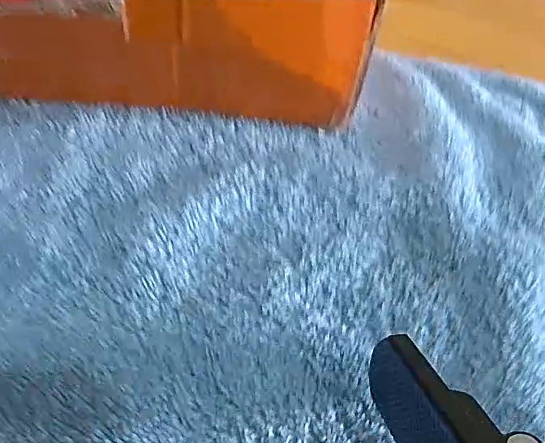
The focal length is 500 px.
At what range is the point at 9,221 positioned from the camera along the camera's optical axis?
0.384ft

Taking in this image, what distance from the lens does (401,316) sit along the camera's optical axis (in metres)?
0.119

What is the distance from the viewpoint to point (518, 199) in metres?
0.150

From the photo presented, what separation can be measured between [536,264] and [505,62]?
0.417ft

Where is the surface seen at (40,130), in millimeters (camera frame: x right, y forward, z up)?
(-69, 137, 28)

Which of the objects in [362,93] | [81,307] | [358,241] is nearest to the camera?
[81,307]

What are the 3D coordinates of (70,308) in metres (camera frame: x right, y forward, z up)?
(-0.045, 0.106, -0.020)

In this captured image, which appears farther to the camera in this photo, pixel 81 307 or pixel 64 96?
pixel 64 96

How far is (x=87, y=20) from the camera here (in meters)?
0.122

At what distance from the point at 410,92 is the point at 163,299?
0.119m

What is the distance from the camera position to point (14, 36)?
0.125 meters

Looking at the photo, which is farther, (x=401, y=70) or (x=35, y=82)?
(x=401, y=70)

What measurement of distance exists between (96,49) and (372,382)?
11.4 centimetres

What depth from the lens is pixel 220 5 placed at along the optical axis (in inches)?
4.67

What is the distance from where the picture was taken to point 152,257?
0.118 m

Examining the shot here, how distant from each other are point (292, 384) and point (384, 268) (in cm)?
4.0

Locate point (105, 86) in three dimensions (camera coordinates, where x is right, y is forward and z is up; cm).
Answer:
(-5.0, 14.2, 4.1)

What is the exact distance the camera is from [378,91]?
172mm

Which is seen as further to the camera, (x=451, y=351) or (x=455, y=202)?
(x=455, y=202)

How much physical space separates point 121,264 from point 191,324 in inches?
0.90

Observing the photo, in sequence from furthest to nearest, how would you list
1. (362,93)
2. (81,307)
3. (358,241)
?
(362,93)
(358,241)
(81,307)

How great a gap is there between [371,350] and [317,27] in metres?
0.082

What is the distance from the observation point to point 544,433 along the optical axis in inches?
4.12
